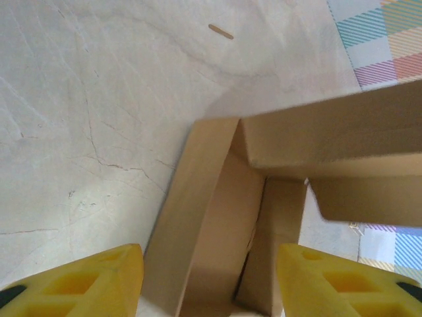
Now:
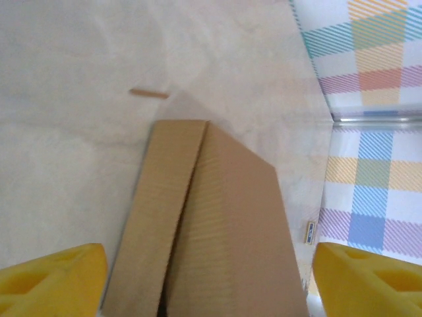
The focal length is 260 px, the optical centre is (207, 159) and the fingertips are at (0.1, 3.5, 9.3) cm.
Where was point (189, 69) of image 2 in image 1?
[247, 23]
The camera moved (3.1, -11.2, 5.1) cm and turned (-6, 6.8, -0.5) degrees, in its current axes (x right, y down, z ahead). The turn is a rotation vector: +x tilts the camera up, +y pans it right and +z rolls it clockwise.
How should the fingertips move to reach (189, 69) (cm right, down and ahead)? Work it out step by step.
Same point in image 1: (247, 23)
Lens distortion: small
With the camera's turn undone = (247, 23) rotated by (6, -6.8, 0.5) degrees = (219, -12)
Shift in y = -12 - 69 = -81 px
Pixels from centre = -12 - 159 = -171 px
Depth = (focal length · move down - pixels from centre · move ahead) / shift = (260 · (-11.2) - (-171) · 5.1) / (-81) = (-2912 - (-872.1)) / (-81) = -2039.9 / (-81) = 25.2 cm
Right of the camera = (x - centre x) · depth / focal length = (189 - 207) · 25.2 / 260 = -1.7 cm
Down from the camera = (y - centre y) · depth / focal length = (69 - 159) · 25.2 / 260 = -8.7 cm
From the fingertips = (right, down, depth) - fingertips = (-1.7, -8.7, 25.2) - (0.1, 3.5, 9.3) = (-1.8, -12.2, 15.9) cm
Between the fingers? no
